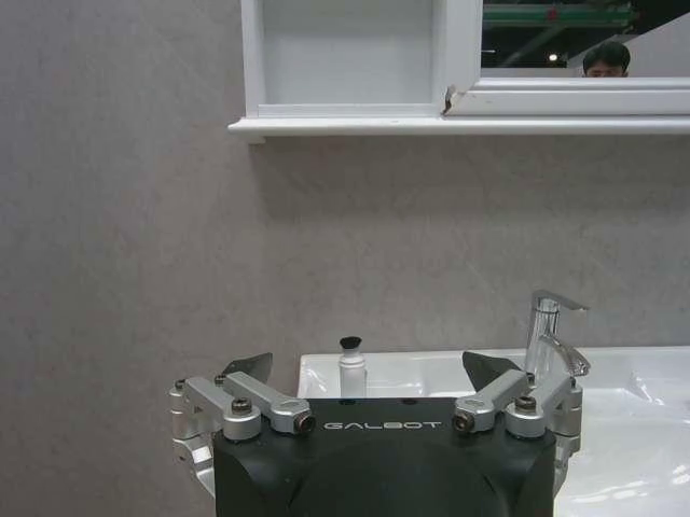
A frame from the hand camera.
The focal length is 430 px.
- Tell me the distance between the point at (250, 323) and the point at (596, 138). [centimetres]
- My estimate is 67.1 cm.
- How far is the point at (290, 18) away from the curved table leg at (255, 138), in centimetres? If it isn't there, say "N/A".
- N/A
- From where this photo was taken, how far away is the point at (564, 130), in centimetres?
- Depth: 59.5 cm.
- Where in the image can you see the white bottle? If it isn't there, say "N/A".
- (352, 373)
